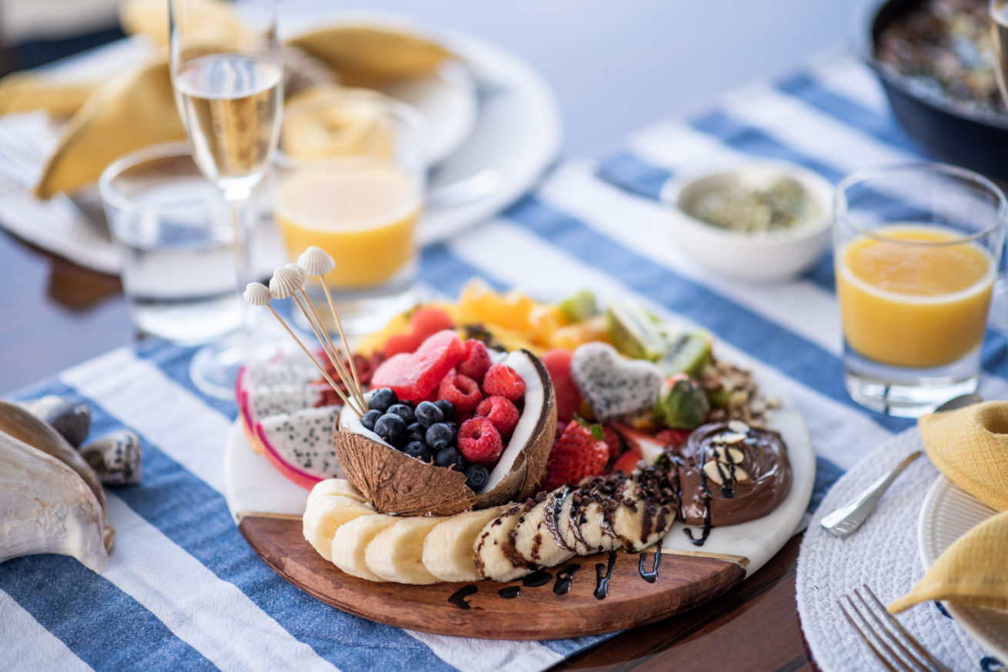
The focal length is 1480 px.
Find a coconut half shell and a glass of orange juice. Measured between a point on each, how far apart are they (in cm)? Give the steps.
Coconut half shell: pixel (442, 483), depth ≈ 74.4 cm
Glass of orange juice: pixel (354, 197), depth ≈ 100.0 cm
Difference across the image ≈ 18.2 cm
Depth difference = 100.0 − 74.4 = 25.6 cm
Distance = √(difference across the image² + depth difference²) = √(18.2² + 25.6²) = 31.4 cm
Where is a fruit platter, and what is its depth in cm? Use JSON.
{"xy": [519, 468], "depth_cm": 76.0}
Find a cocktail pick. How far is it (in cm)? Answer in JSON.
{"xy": [321, 269], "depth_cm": 74.5}
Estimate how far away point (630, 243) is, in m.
1.086
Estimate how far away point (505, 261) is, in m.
1.064
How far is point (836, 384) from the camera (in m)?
0.926
